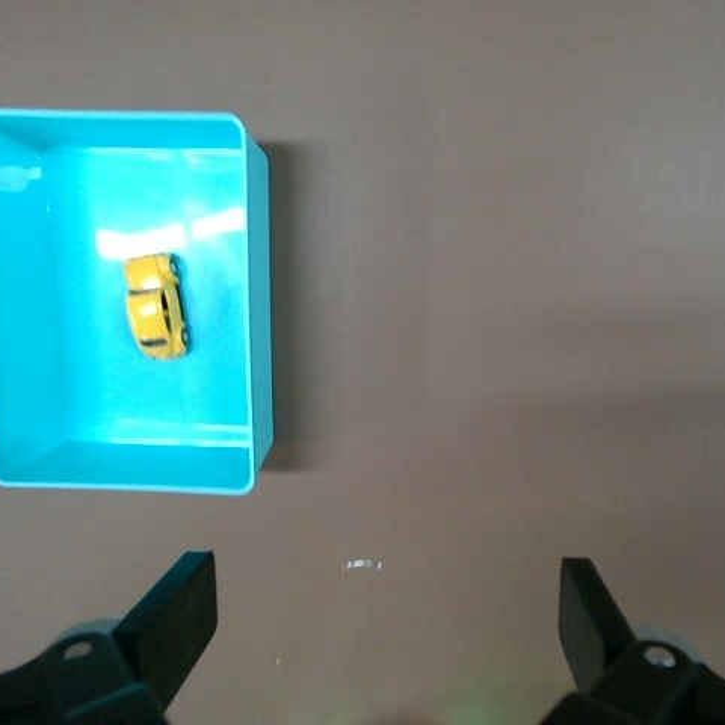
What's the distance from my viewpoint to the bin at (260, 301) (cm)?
54.3 centimetres

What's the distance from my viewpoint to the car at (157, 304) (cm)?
55.9 centimetres

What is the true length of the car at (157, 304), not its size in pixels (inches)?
4.0 inches

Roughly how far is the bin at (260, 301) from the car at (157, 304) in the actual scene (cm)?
10.5 centimetres

